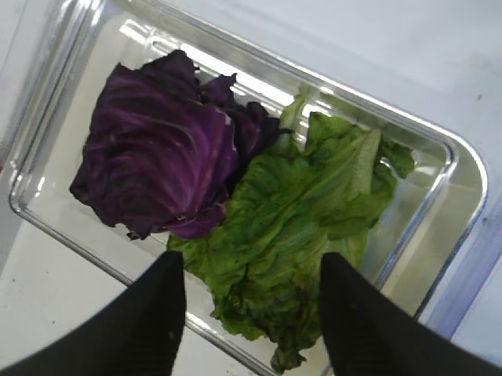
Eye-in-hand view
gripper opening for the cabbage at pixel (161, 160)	90 mm
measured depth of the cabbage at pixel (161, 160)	201 mm
